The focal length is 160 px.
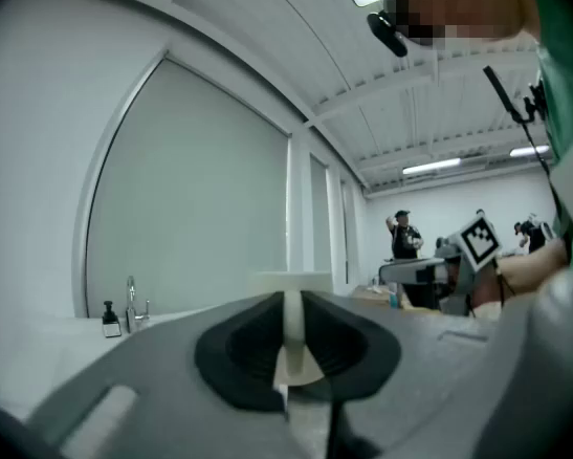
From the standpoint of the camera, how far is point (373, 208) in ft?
15.122

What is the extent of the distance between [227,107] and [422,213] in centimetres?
525.2

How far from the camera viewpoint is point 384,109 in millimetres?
1863

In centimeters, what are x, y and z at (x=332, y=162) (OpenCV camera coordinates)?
(94.6, -134.3, 297.4)

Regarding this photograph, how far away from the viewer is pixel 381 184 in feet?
14.505

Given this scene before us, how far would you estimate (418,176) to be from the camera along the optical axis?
3.667 meters

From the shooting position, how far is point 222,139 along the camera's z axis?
1.278m

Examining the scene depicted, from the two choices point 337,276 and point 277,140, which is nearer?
point 277,140

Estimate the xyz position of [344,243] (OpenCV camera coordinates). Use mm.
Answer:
(1076, 274, 2877)

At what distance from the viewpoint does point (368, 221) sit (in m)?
4.660

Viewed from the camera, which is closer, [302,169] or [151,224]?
[151,224]

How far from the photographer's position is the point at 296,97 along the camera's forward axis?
5.254 ft

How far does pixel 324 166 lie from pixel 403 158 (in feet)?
6.152

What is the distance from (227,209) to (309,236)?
1.051 meters

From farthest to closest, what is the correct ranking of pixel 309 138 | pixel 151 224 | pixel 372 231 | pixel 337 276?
pixel 372 231 > pixel 337 276 > pixel 309 138 > pixel 151 224

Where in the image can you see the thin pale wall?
(290,317)

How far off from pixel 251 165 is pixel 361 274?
11.530 feet

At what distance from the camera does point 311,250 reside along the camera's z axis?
194.3 cm
